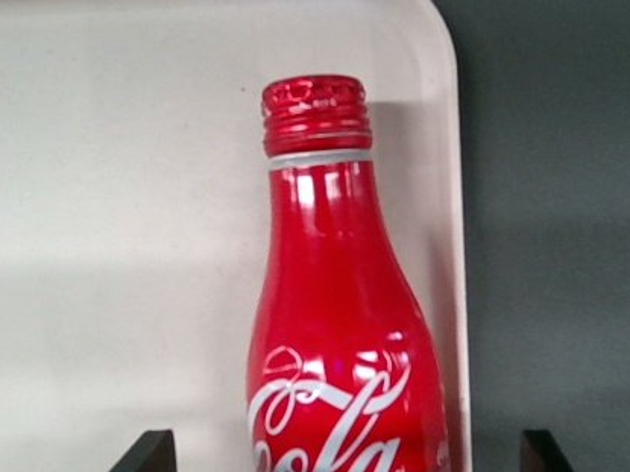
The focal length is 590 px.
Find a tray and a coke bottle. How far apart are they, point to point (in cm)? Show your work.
Tray: pixel (76, 167), depth ≈ 18.0 cm
Coke bottle: pixel (346, 421), depth ≈ 14.0 cm
Difference in the image plane ≈ 10.8 cm
Depth difference = 18.0 - 14.0 = 4.0 cm
Straight-line distance = √(difference in the image plane² + depth difference²) = √(10.8² + 4.0²) = 11.5 cm
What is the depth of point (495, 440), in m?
0.185
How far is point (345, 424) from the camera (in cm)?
14.0
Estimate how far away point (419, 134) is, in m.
0.180
